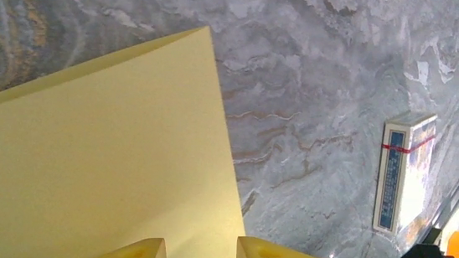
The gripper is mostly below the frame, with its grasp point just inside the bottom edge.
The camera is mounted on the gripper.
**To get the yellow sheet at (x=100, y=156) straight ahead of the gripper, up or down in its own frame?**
Up

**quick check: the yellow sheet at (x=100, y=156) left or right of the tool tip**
Left

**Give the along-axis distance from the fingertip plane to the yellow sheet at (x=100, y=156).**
Approx. 0.3 inches

